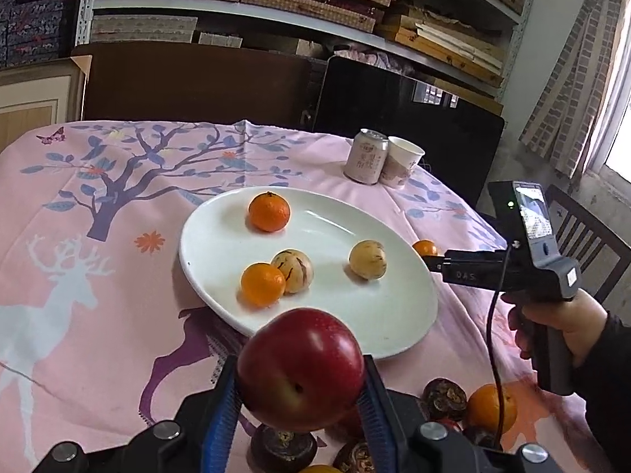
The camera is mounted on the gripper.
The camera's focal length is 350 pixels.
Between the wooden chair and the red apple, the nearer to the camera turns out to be the red apple.
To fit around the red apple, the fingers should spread 4 cm.
